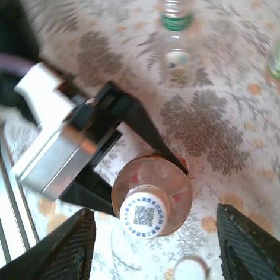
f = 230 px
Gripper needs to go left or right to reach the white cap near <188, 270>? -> Easy: right.
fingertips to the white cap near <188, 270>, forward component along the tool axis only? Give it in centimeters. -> Roughly 11.1 cm ahead of the tips.
